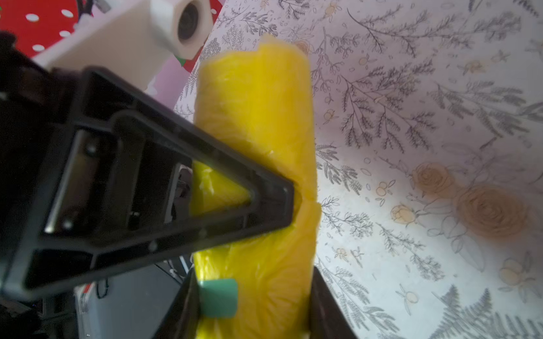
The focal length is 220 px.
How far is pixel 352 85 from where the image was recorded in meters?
0.265

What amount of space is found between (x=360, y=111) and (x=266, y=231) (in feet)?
0.720

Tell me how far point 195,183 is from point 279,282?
47 millimetres

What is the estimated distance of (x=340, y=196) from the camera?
0.834 ft

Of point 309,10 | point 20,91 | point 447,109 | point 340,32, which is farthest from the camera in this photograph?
point 309,10

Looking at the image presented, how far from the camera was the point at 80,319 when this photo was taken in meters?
0.583

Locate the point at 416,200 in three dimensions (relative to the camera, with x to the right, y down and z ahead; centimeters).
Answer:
(13.3, 2.6, 21.7)

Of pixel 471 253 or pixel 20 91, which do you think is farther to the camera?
pixel 471 253

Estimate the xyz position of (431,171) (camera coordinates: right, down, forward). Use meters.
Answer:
(0.144, 0.001, 0.215)

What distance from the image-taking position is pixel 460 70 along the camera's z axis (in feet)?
0.697

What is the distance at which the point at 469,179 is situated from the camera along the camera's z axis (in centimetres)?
20.0

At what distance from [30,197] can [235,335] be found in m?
0.075

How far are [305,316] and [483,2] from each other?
29.2cm

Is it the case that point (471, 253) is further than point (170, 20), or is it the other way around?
point (471, 253)

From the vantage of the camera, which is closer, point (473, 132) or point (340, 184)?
point (473, 132)

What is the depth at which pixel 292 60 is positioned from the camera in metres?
0.093

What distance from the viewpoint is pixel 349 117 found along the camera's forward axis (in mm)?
261

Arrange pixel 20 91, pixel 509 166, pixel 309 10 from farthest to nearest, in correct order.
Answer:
pixel 309 10 > pixel 509 166 > pixel 20 91

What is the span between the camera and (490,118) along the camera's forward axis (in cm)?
19.8

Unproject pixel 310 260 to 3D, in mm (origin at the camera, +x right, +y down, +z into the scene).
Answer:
(15, 32, 87)

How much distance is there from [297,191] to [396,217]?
179mm

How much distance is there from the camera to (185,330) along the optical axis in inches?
2.77

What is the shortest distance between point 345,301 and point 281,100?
0.735ft
